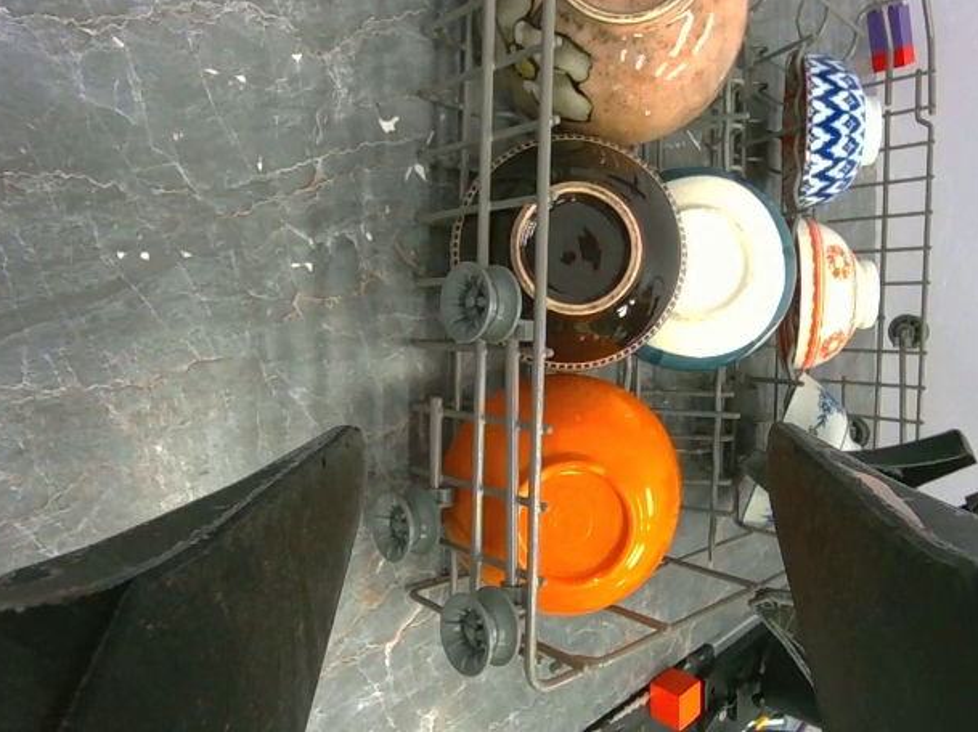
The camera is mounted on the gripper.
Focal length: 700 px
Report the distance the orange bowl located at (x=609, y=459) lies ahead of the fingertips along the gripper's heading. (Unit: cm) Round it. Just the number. 7
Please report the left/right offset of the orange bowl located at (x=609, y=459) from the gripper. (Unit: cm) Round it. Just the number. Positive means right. +2
